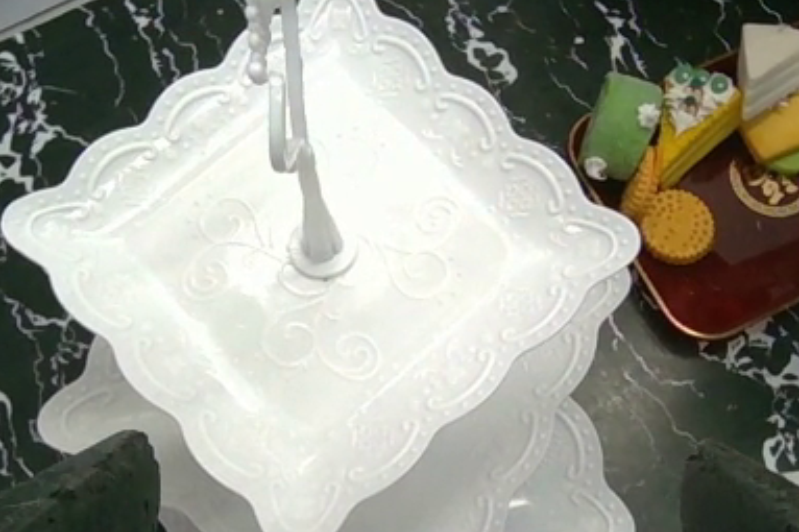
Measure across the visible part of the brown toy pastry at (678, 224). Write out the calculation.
Actual size ~ 4.7 cm
Opposite edges: (678, 190), (678, 263)
Size in the image = 263 - 190 = 73 px
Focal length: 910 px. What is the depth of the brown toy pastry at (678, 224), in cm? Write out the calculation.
Depth = focal length * actual size / size in the image = 910 * 4.7 / 73 = 58.6 cm
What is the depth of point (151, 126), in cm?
29.6
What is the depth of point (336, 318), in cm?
27.8
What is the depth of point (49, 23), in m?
0.618
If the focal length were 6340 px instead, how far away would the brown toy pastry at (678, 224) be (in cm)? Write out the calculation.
Depth = focal length * actual size / size in the image = 6340 * 4.7 / 73 = 408.2 cm
